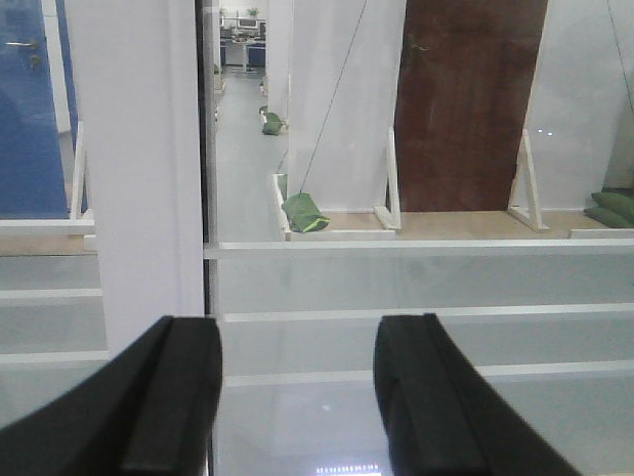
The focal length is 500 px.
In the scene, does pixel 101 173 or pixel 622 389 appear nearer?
pixel 101 173

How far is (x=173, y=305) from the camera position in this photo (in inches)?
15.86

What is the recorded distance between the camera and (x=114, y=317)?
0.406m

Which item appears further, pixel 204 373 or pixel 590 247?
pixel 590 247

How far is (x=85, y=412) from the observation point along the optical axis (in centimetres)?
7.8

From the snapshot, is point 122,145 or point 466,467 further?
point 122,145

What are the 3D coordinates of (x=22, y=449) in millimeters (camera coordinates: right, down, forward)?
(-39, 28, 68)

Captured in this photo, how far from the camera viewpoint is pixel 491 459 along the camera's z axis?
2.89 inches

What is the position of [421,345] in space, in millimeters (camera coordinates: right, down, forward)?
(20, 21, 101)

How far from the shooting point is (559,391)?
0.512m

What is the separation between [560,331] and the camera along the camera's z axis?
48.7 cm

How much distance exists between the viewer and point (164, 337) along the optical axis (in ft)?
0.334

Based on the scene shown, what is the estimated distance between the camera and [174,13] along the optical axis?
0.326 m

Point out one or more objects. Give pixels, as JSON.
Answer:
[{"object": "green sandbag", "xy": [304, 212]}]

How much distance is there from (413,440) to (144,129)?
12.66 inches

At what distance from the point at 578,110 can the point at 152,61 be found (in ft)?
1.096

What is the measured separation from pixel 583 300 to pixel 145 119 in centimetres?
41.1
